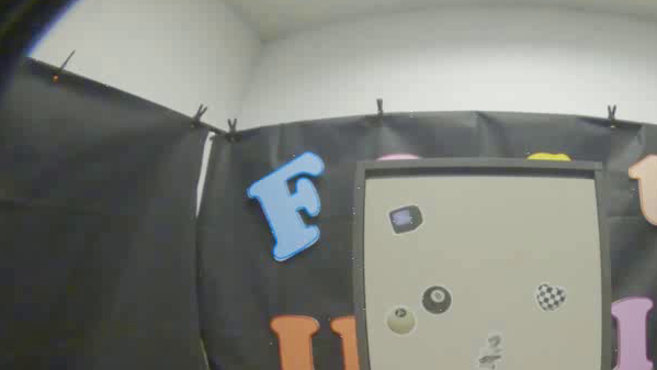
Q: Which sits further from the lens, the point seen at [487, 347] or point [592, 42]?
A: point [592, 42]
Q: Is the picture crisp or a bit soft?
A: A bit soft and grainy.
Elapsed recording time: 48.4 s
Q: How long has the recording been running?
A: The recording has been running for 48.4 seconds.
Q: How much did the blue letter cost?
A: The photo can't tell me what the blue letter cost.
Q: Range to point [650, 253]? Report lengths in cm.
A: 74.3
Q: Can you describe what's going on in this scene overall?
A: Black sheeting hangs across the walls of a pale room, held along its top edge by small dark clips. Large colorful letter shapes, including a blue F, are on the sheeting. In front of it is a dark-framed pale board with several small sticker-like pictures on it.
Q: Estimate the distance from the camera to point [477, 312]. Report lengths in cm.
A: 43.9
